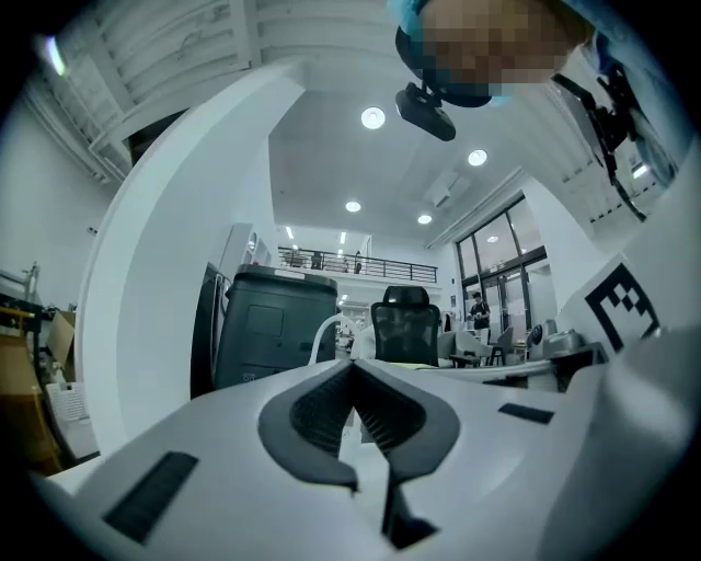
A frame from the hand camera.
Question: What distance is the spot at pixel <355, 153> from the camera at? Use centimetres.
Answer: 373 centimetres

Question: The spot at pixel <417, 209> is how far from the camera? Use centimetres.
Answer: 522 centimetres

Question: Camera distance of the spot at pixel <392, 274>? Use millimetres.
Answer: 5871 millimetres

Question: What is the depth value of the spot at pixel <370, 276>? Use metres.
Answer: 5.51 metres

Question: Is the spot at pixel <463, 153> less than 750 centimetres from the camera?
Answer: Yep

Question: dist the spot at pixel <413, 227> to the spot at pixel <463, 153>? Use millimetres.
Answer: 3117 millimetres

